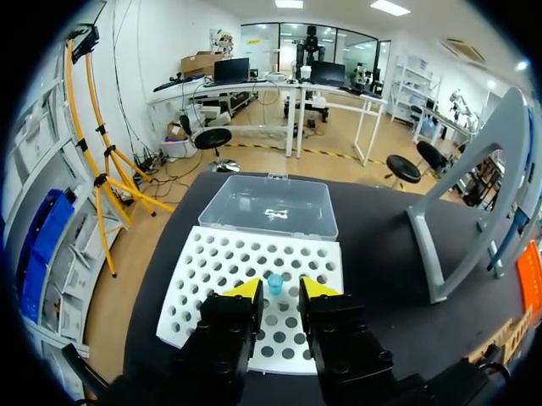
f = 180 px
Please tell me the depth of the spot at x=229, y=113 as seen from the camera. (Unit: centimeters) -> Looking through the camera, the spot at x=229, y=113 is about 240.5 centimeters away.
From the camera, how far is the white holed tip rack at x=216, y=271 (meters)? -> From the lens, the white holed tip rack at x=216, y=271 is about 0.121 meters away.
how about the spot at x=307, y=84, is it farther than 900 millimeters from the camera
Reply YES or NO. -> YES
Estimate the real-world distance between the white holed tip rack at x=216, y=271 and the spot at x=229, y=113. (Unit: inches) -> In the real scene, the white holed tip rack at x=216, y=271 and the spot at x=229, y=113 are separated by 112.5 inches, point to point.
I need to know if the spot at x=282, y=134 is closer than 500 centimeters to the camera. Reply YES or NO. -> YES
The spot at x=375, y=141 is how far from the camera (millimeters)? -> The spot at x=375, y=141 lies at roughly 2186 millimeters from the camera.
